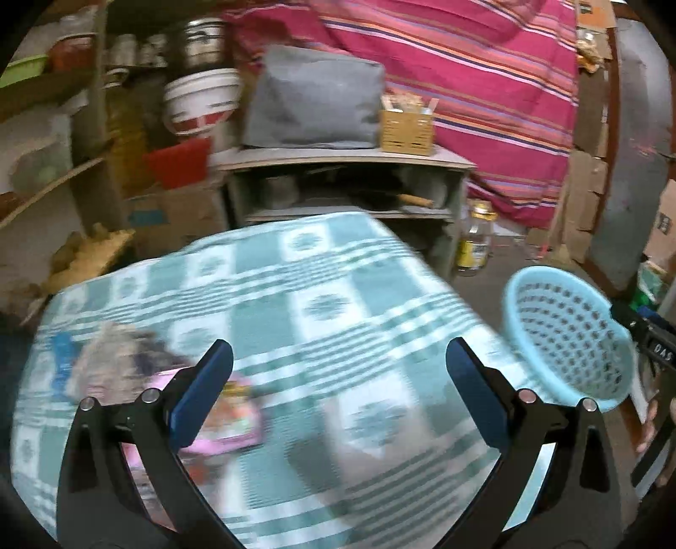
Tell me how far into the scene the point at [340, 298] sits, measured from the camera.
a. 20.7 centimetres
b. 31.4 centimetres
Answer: b. 31.4 centimetres
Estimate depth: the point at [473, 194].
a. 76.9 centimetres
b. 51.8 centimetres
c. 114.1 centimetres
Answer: c. 114.1 centimetres
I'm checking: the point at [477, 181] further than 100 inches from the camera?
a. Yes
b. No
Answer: b. No
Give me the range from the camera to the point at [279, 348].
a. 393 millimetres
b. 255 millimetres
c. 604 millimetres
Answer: b. 255 millimetres
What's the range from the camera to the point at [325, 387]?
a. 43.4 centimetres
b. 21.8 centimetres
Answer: b. 21.8 centimetres
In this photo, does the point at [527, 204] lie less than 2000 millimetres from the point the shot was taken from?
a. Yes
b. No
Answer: a. Yes
